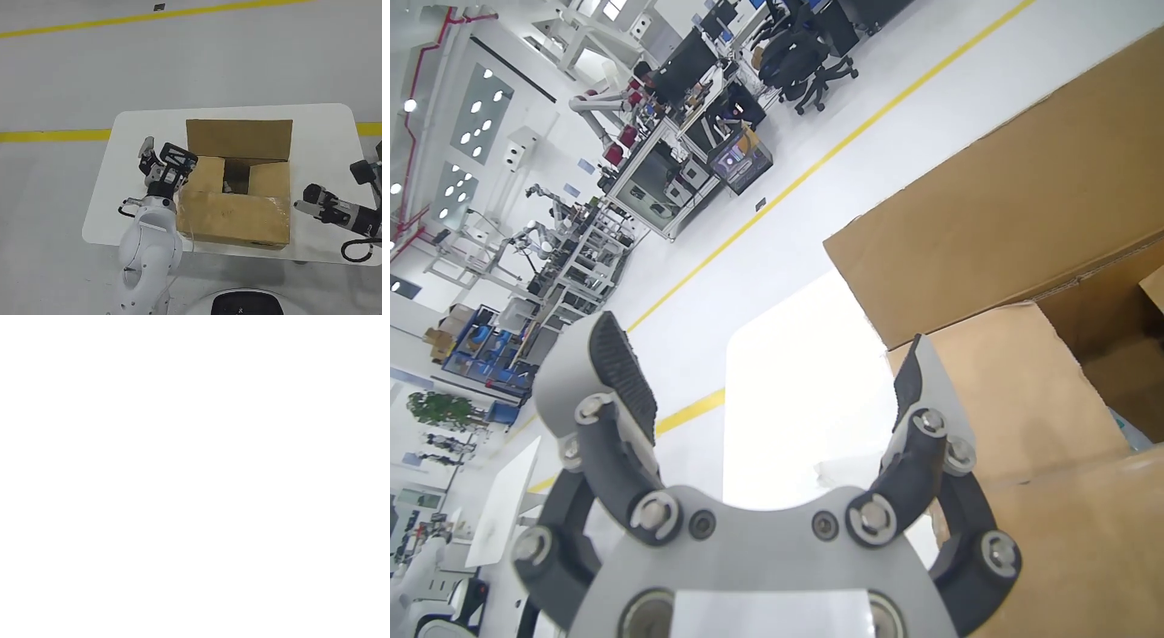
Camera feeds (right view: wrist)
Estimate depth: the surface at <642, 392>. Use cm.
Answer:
about 11.4 centimeters
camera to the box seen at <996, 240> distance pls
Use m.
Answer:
about 0.218 meters
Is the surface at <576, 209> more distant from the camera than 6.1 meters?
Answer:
no
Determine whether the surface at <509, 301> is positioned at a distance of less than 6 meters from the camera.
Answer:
yes
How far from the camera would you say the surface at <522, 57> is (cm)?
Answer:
about 448.5 centimeters
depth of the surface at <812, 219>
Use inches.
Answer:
about 72.4 inches
